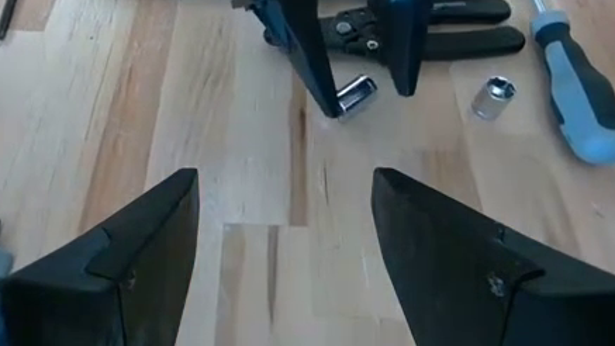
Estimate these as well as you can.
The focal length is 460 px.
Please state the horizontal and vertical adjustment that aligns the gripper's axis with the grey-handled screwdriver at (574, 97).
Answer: Shift 166 millimeters to the right and 22 millimeters down.
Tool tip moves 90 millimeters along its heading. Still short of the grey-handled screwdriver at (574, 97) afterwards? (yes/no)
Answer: yes
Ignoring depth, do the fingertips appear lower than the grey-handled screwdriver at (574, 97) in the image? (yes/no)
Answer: Yes.
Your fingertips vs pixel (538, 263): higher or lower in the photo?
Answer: The fingertips are higher in the photo.
